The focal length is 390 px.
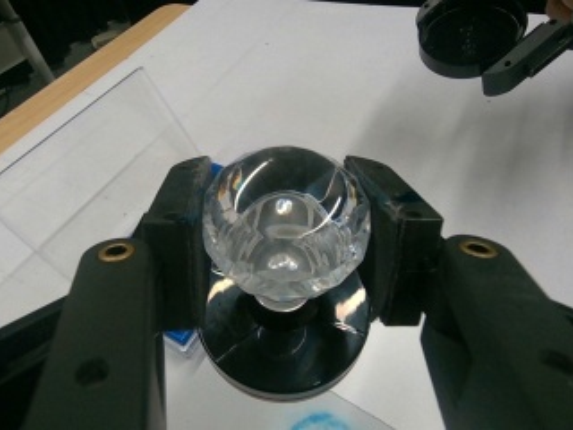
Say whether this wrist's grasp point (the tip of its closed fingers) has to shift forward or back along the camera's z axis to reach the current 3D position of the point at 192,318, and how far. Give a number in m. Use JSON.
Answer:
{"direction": "back", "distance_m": 0.021}

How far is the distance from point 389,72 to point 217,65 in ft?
0.629

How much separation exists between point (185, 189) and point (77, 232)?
9.82 inches

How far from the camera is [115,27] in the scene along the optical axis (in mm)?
2161

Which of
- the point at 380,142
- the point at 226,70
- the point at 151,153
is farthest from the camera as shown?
the point at 226,70

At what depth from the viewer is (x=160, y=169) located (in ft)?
1.105

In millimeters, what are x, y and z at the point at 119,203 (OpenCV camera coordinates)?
(-139, -10, 312)

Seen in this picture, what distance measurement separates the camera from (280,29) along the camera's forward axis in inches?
19.22

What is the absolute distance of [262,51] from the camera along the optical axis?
459mm

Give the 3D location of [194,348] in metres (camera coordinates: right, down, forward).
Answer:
(-0.054, 0.078, 0.224)

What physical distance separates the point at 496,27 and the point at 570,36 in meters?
0.041

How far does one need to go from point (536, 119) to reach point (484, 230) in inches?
5.41

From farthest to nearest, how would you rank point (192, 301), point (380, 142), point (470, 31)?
point (380, 142) > point (470, 31) > point (192, 301)

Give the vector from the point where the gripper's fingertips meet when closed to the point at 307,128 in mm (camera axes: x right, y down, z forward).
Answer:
(21, -75, 249)

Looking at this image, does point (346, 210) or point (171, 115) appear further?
point (171, 115)

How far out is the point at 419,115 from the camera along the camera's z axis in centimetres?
35.4

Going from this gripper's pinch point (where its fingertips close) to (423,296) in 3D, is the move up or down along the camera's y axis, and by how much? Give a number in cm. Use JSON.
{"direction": "down", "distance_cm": 2.2}

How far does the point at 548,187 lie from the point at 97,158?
1.041 feet

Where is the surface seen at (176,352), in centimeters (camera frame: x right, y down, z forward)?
(-6.6, 8.2, 22.7)

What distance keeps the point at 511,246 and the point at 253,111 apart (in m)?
0.245

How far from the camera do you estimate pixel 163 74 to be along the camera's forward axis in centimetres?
44.3

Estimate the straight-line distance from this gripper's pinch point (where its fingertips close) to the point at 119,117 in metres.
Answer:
0.201

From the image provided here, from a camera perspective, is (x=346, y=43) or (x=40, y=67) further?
(x=40, y=67)

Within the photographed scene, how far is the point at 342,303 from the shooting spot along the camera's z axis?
107mm

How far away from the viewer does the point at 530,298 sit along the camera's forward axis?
66 millimetres

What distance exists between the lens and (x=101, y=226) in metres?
0.297
